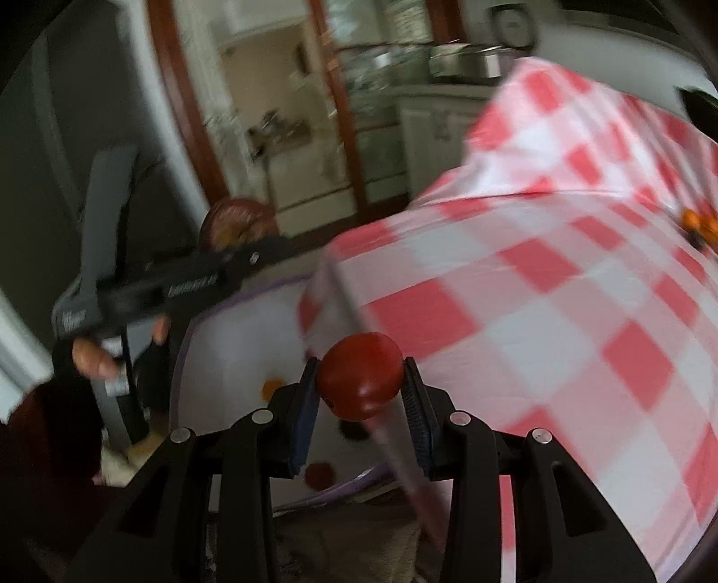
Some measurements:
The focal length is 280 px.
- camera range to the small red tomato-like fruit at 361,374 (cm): 10
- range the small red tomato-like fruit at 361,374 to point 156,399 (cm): 17
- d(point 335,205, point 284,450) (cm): 205
